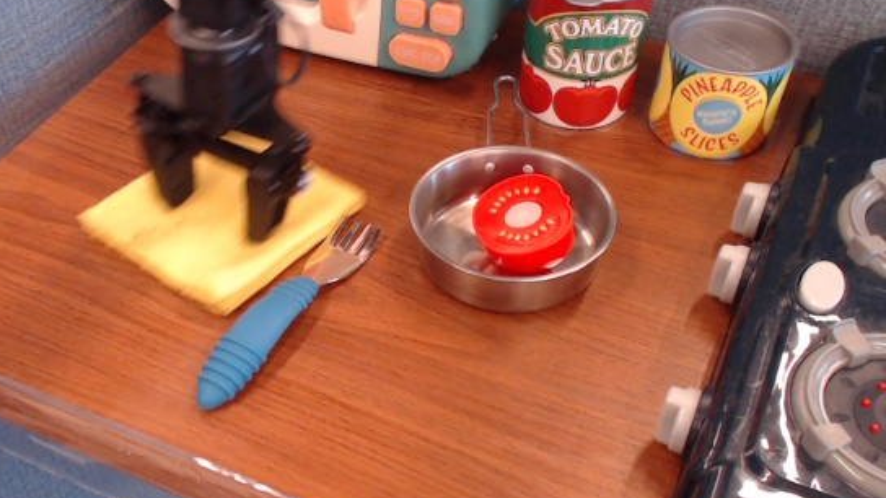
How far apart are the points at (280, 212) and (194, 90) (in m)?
0.081
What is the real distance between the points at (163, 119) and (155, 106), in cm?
0.8
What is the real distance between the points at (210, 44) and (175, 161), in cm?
9.6
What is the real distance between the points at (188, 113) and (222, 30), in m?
0.053
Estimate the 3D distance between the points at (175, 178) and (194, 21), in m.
0.105
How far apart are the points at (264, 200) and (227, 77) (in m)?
0.063
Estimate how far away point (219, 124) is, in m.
0.467
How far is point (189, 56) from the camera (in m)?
0.451
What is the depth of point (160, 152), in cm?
49.7
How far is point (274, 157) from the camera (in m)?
0.470
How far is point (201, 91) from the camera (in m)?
0.461
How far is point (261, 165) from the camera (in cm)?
47.0
